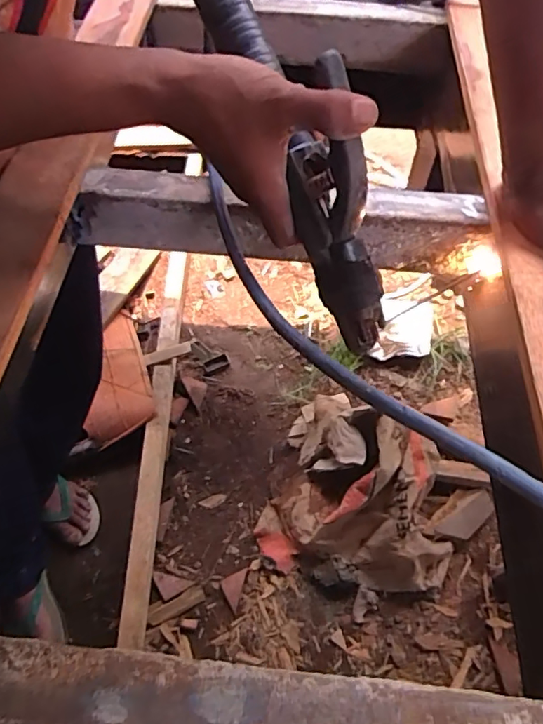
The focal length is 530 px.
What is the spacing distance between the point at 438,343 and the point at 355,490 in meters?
0.496

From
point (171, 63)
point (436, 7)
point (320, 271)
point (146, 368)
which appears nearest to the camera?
point (171, 63)

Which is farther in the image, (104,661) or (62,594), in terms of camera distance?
(62,594)

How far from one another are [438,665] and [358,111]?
2.879 ft

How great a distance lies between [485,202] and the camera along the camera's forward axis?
0.474 metres

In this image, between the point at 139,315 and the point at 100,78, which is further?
the point at 139,315

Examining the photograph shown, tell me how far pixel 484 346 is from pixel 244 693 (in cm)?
36.1

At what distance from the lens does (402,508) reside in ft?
2.796

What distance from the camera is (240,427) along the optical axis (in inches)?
44.23

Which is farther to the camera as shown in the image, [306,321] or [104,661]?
[306,321]

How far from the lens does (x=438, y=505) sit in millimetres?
1013

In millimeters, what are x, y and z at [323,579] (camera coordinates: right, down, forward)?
(90, 388, 914)

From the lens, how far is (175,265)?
1.267m

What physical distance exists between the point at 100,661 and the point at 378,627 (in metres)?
0.783

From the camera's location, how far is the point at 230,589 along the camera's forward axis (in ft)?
3.065

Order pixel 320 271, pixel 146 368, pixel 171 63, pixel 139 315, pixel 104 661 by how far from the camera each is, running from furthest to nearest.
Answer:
pixel 139 315 → pixel 146 368 → pixel 320 271 → pixel 171 63 → pixel 104 661

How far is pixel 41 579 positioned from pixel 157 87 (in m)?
0.851

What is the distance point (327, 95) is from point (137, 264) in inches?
40.73

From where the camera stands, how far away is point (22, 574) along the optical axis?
33.94 inches

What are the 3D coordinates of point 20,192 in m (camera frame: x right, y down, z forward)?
(-0.202, -0.134, 0.424)

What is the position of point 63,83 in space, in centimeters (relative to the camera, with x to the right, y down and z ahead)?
(-13.3, -17.5, 34.6)

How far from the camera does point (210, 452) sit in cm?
109.2

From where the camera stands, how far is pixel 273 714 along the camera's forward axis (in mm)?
238
